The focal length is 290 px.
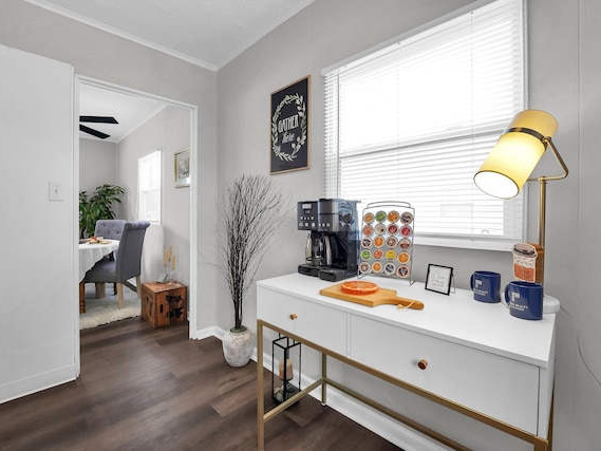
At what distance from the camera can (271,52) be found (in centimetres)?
234

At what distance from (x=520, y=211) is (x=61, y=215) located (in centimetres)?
274

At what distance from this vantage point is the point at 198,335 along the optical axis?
9.46 feet

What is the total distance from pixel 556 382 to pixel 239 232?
6.94 ft

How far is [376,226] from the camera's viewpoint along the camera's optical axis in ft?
4.98

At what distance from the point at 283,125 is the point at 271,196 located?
55 centimetres

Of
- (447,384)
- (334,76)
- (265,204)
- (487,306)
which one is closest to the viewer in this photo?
(447,384)

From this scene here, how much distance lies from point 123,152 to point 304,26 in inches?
203

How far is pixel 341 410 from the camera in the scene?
69.6 inches

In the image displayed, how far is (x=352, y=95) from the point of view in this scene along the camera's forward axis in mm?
1774

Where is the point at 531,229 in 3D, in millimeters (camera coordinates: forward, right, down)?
(1143, 915, 16)

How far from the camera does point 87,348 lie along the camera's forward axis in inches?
106

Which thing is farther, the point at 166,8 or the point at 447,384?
the point at 166,8

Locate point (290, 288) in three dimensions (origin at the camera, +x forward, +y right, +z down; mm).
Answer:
(1367, -42, 293)

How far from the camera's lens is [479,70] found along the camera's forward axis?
128 cm

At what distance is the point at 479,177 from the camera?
1.09 meters

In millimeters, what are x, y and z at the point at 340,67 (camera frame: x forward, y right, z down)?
(1778, 246, -960)

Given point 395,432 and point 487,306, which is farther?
point 395,432

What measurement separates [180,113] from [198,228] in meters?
1.75

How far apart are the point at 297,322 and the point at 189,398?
1.17 m

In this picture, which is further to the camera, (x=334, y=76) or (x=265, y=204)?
(x=265, y=204)

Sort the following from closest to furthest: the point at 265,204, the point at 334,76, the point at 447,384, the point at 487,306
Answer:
1. the point at 447,384
2. the point at 487,306
3. the point at 334,76
4. the point at 265,204

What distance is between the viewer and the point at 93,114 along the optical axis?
4.65 m
